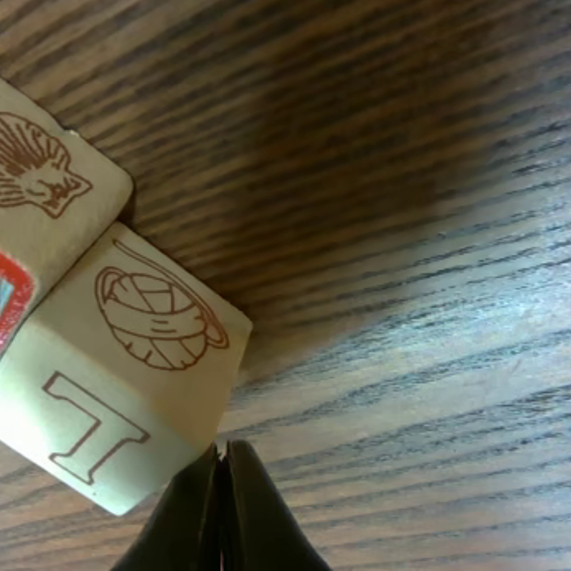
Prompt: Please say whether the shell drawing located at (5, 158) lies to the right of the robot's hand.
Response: No

